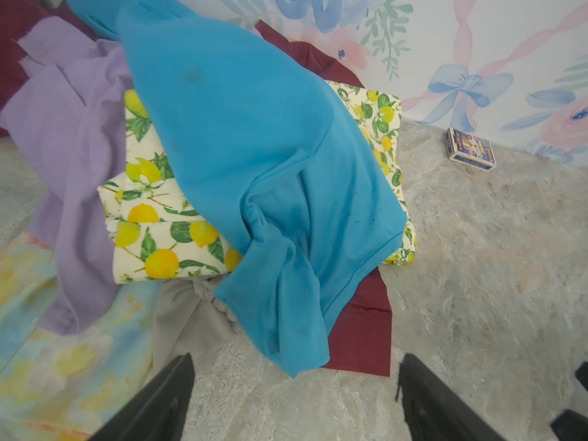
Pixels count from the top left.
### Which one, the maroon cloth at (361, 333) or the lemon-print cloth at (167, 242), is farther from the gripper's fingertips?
the maroon cloth

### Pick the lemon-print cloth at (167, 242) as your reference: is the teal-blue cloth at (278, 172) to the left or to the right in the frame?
right

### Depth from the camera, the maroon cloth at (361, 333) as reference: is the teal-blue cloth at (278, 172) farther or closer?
closer

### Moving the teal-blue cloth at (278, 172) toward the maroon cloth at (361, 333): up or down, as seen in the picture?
down

